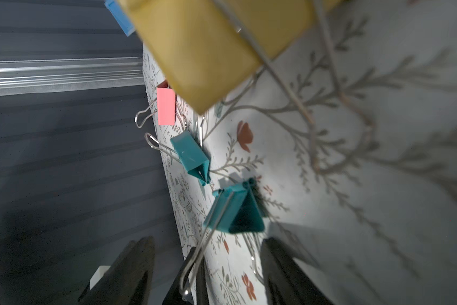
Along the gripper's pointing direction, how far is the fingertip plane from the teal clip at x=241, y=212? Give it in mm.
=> 8 mm
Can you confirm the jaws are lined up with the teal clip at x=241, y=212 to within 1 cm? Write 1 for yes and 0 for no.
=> 0
